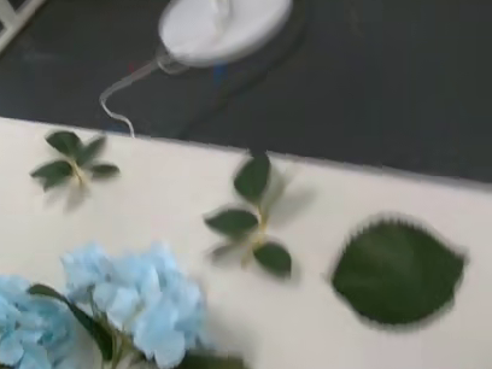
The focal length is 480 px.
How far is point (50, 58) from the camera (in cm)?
225.5
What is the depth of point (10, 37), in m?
2.478
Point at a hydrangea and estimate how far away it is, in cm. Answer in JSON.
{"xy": [151, 297], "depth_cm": 36.0}
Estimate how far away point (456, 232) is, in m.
0.391
